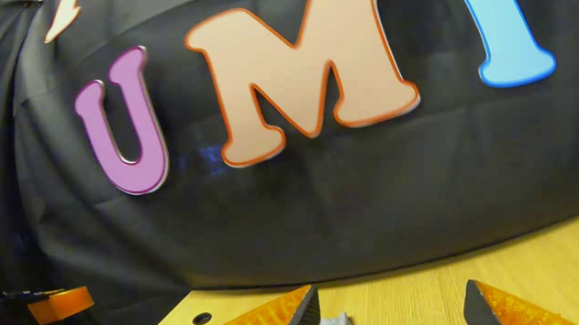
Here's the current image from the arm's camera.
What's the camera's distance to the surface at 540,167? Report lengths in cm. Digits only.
38.2
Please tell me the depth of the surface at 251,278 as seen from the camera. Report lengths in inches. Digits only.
23.9
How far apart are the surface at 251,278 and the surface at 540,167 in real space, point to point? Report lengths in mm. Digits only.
642
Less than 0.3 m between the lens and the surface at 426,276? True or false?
False.
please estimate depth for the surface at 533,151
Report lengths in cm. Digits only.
38.3
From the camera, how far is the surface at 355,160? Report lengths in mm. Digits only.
482
